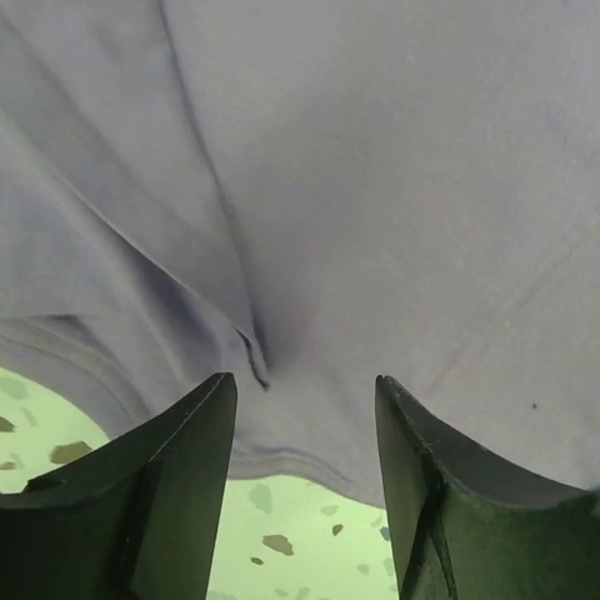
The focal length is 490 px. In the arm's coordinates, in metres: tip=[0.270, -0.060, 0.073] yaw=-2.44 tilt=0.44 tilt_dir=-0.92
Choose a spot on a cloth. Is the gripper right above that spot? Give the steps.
Cloth: pixel (460, 199)
Going straight down, the gripper lands at: (305, 302)
Offset right in the image: about 0.062 m
Offset up in the image: about 0.043 m
Image right, in the arm's axes = (cos(yaw), sin(yaw)) = (cos(-2.44), sin(-2.44)) = (-0.764, -0.645)
Image up, in the arm's axes = (-sin(yaw), cos(yaw)) = (0.645, -0.764)
Move = offset right * image right + offset up * image up = 0.062 * (-0.764, -0.645) + 0.043 * (0.645, -0.764) = (-0.020, -0.073) m
New position = tip + move = (0.270, -0.060) + (-0.020, -0.073) = (0.250, -0.133) m
Length of the move = sqrt((-0.020)^2 + (-0.073)^2) = 0.076 m
Lined up (within 0.02 m)? 0.076 >= 0.02, so no
